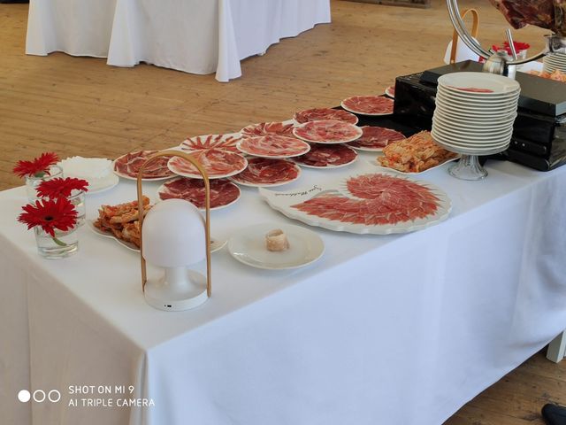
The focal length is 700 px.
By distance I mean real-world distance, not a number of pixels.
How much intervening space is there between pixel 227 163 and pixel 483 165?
0.58 m

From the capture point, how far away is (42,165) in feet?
4.07

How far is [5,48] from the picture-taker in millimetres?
5086

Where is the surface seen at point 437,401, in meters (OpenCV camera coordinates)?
(0.33, 0.40, 1.47)

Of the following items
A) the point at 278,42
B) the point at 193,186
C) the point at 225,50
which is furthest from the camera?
the point at 278,42

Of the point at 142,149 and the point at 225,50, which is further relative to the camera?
the point at 225,50

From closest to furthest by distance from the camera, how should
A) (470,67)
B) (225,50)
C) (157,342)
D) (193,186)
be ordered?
(157,342) → (193,186) → (470,67) → (225,50)

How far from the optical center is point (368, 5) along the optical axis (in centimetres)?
694

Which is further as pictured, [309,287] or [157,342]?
[309,287]

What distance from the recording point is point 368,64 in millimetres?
4863

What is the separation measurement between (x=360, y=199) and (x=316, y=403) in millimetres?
413

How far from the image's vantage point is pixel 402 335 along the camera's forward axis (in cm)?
130

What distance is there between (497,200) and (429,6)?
5961 millimetres

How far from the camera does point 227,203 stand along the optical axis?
1357mm

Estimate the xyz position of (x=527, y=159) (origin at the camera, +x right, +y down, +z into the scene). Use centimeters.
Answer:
(55, -12, 155)

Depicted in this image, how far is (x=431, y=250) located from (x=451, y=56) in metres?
0.97

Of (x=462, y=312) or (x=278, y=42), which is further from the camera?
(x=278, y=42)

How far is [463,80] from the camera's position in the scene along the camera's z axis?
1.52 m

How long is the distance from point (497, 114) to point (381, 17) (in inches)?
208

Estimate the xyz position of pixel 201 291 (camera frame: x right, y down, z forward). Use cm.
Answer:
(-12, 12, 103)

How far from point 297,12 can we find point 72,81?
1.95 meters

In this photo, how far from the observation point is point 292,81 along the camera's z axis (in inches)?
174

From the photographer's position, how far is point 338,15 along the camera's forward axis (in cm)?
641
